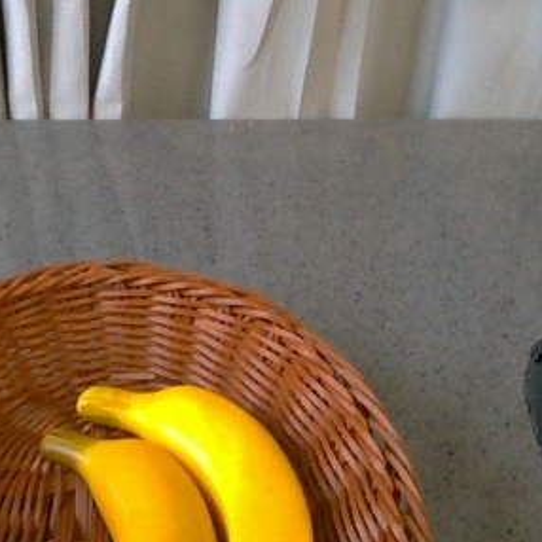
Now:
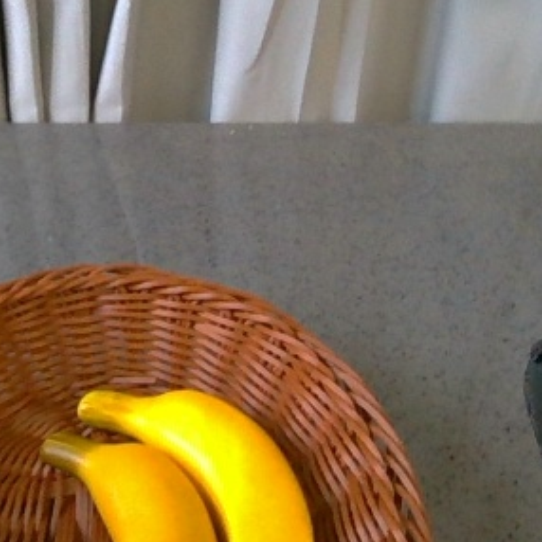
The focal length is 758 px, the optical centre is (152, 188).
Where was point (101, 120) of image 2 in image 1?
[100, 117]
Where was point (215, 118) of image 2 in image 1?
[214, 115]
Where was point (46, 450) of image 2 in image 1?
[45, 446]
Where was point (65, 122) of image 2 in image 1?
[64, 118]
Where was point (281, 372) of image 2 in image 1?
[280, 368]
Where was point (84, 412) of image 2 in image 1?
[83, 408]
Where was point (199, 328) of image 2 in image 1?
[199, 324]
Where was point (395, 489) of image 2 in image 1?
[394, 485]
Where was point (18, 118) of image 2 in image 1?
[17, 115]
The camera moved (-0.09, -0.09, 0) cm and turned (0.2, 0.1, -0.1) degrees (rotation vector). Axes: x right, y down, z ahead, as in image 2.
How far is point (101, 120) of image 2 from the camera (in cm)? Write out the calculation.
Match in image 1: (100, 117)
Lens distortion: small
Without the rotation = (100, 117) rotated by (-0.2, -0.1, 0.1) degrees = (99, 120)
Disparity in x = 99 − 101 = -2 px, too small to triangulate
Depth ≈ 67.0 cm
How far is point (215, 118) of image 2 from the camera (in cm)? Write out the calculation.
Match in image 1: (214, 115)
Lens distortion: small
Without the rotation = (214, 115) rotated by (-0.2, -0.1, 0.1) degrees = (213, 118)
Disparity in x = 213 − 215 = -2 px, too small to triangulate
Depth ≈ 66.1 cm
